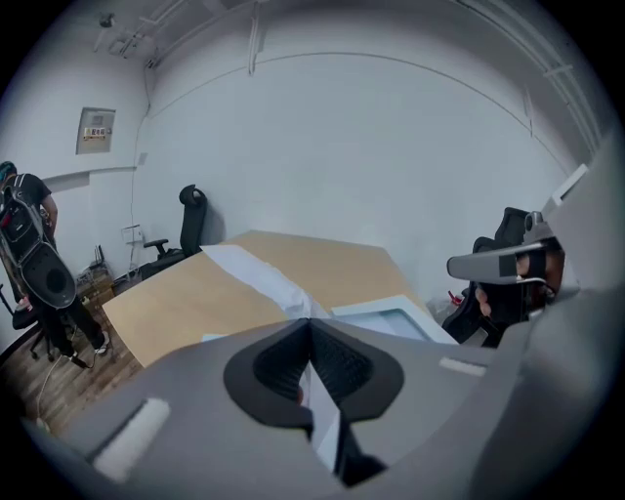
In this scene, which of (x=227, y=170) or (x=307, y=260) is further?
(x=227, y=170)

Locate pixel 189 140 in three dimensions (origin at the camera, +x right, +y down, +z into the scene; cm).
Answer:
(-118.0, -105.3, 99.2)

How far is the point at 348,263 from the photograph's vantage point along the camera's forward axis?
756mm

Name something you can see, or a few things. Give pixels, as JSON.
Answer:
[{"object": "person", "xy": [35, 186]}, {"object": "sheet", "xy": [256, 274]}]

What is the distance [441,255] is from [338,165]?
106.7cm

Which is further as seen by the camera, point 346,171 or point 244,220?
point 244,220

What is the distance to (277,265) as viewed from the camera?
668 millimetres

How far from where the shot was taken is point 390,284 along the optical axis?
0.58 m

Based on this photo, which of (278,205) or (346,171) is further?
(278,205)

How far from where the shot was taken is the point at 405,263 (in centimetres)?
104.1

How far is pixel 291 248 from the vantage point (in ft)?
2.90

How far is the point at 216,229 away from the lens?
1.25 m

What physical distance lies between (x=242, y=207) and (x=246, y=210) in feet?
0.15

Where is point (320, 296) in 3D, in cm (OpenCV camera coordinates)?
(3.2, 16.5, 48.8)

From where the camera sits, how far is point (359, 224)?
1.02 metres

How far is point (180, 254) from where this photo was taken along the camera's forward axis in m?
1.07

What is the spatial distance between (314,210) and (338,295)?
71.3cm

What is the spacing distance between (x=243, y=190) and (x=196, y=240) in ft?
1.89
